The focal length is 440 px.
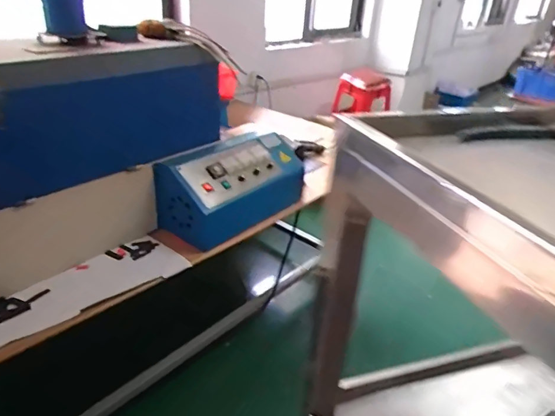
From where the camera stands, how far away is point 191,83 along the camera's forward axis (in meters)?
1.362

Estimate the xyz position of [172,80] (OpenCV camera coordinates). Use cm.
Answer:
(-30.8, -37.2, 128.1)

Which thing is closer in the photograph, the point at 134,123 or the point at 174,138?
the point at 134,123

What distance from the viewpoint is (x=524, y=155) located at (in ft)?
1.535

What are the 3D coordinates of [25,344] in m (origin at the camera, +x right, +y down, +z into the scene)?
(-0.542, 0.293, 0.934)

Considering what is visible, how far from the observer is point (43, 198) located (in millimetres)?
1053

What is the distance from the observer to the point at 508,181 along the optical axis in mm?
477

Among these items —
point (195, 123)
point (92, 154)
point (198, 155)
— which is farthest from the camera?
point (195, 123)

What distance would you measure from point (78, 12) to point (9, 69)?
49.3 centimetres

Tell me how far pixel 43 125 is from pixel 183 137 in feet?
1.868

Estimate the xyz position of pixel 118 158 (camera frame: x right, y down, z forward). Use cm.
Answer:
(-48.2, -14.8, 132.1)

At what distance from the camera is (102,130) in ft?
3.891

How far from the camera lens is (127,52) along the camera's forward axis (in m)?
1.075

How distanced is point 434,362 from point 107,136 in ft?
3.268

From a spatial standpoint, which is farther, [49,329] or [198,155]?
[198,155]

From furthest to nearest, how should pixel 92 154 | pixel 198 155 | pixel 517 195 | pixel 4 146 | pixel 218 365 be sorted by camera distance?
pixel 218 365 → pixel 198 155 → pixel 92 154 → pixel 4 146 → pixel 517 195

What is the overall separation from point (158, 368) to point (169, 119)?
0.871 metres

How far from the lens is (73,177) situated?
1.210m

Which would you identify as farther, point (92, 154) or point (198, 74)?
point (198, 74)

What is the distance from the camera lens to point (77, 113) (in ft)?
3.531

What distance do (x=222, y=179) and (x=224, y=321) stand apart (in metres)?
0.721

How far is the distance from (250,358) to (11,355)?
1.187 m

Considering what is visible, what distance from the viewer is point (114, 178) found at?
1172mm
